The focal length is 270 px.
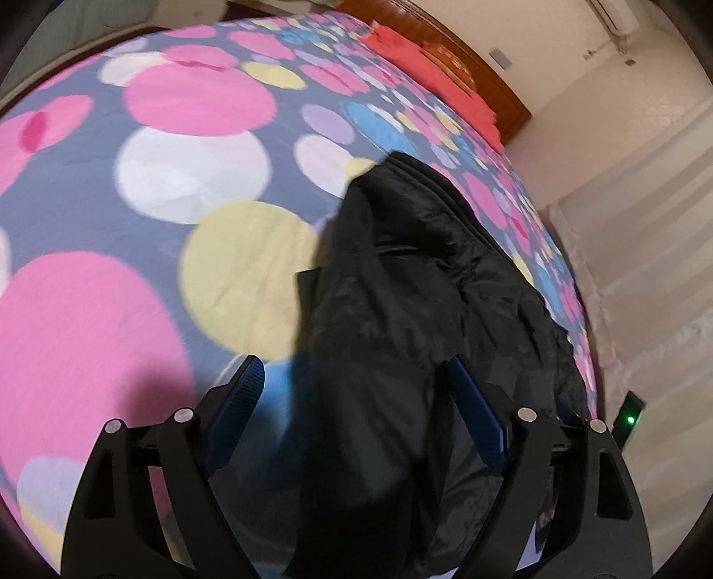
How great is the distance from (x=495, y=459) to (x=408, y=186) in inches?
6.08

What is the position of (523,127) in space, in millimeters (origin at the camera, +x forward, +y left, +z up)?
(1424, -1163, 1122)

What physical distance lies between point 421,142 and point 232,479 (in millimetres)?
559

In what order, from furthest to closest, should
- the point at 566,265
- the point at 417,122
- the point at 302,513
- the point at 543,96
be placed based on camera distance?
the point at 543,96 > the point at 566,265 > the point at 417,122 > the point at 302,513

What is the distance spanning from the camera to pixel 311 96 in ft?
0.99

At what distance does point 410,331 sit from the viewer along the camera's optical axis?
0.12 m

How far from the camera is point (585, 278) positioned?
0.80m

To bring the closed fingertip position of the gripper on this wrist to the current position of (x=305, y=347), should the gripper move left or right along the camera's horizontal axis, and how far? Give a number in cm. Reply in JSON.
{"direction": "left", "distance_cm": 2.9}

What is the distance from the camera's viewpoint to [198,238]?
137mm

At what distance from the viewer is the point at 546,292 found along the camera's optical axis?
563 millimetres

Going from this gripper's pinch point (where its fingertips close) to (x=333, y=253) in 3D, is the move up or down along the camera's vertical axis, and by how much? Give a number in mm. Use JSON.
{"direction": "up", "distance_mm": 52}

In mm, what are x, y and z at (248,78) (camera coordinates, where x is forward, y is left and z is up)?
(241, 133, 253)

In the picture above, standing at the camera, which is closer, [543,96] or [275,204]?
[275,204]

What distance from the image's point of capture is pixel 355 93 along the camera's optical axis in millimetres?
414

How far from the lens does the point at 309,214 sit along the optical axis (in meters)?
0.20

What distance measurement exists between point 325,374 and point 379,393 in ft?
0.08

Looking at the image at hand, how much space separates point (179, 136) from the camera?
0.15 meters

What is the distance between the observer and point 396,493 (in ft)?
0.29

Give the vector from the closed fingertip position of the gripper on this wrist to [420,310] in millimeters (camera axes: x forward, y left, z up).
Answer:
(9, -32, 22)

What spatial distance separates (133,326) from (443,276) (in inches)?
7.55

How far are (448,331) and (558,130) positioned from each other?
1824 millimetres

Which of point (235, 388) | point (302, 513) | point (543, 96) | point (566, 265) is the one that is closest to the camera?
point (235, 388)

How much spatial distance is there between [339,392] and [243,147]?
197mm

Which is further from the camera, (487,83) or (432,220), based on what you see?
(487,83)

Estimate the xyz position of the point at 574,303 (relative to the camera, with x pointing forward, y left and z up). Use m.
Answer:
(0.771, -0.793, -0.059)

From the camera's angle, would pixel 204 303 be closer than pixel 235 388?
No

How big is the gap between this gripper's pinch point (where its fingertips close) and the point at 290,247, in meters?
0.09
